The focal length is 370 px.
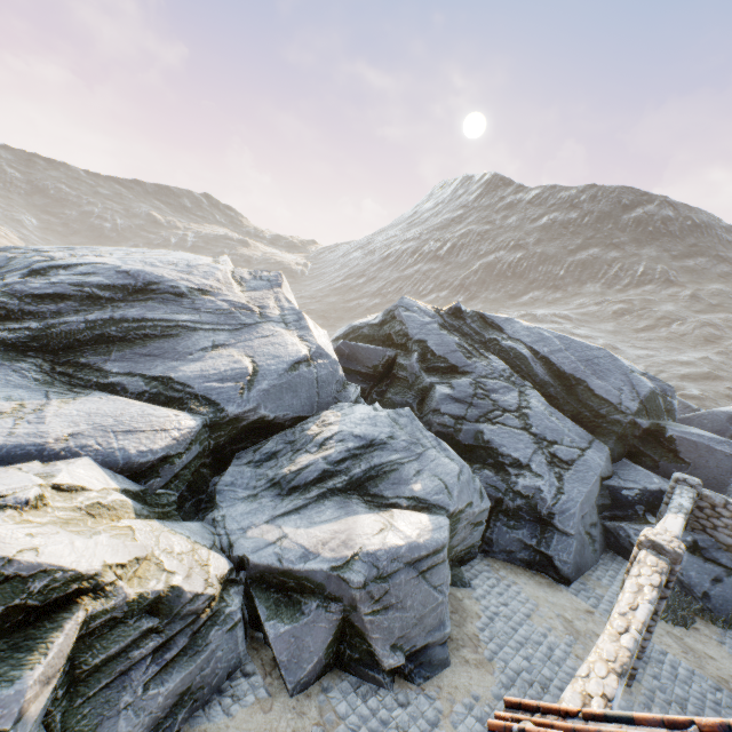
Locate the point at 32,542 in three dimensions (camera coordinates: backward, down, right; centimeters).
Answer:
(-442, 213, -403)

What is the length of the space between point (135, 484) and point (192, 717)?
4.03m

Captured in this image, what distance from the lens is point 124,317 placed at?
11.5m

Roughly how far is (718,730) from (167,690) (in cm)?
648

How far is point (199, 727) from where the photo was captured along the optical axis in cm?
565

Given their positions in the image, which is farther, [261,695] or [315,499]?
[315,499]

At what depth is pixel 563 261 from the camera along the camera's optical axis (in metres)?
76.7

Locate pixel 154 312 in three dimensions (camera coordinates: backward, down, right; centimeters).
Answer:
(-1206, -175, -695)

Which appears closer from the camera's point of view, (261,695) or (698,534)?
(261,695)

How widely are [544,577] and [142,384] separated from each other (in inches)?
497

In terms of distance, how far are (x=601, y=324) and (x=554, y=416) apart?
5200 cm

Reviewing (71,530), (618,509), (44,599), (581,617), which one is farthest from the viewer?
(618,509)

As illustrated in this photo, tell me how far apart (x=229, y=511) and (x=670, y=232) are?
98.3 m

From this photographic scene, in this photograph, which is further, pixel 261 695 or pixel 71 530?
pixel 261 695

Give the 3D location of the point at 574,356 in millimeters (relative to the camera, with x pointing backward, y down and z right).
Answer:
(-16312, -433, 9303)

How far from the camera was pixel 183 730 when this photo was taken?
559 centimetres

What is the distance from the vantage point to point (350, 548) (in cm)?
722

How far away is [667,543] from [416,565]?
5071 millimetres

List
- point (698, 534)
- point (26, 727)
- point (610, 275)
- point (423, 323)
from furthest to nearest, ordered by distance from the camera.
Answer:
1. point (610, 275)
2. point (423, 323)
3. point (698, 534)
4. point (26, 727)

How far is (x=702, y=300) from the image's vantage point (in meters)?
59.6

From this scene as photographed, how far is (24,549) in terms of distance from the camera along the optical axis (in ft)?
14.0

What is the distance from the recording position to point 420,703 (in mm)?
6613

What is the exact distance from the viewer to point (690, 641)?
935cm
